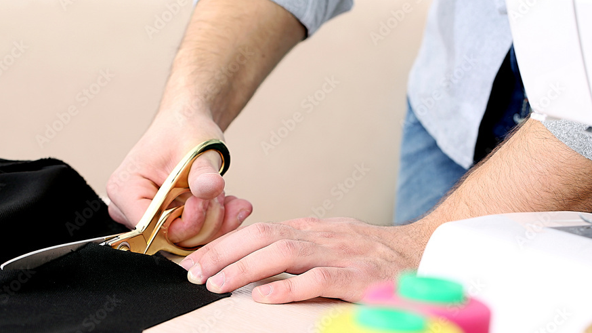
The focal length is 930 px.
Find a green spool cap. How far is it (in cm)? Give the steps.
Pixel: (391, 320)
Opposite edges: (356, 315), (425, 324)
Size in pixels = √((425 - 356)² + (324 - 315)²) = 70 px
Real size ≈ 2.9 cm
Distance from the camera = focal length · real size / size in pixels = 930 · 2.9 / 70 = 38.5 cm
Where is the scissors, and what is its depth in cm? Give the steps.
Pixel: (146, 225)
Opposite edges: (2, 268), (227, 166)
Size in pixels = √((227 - 2)² + (268 - 166)²) = 247 px
Real size ≈ 19.9 cm
Distance from the camera = focal length · real size / size in pixels = 930 · 19.9 / 247 = 74.9 cm
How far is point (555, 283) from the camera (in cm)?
54.7
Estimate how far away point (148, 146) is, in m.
0.852
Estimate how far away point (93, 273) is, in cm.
65.2
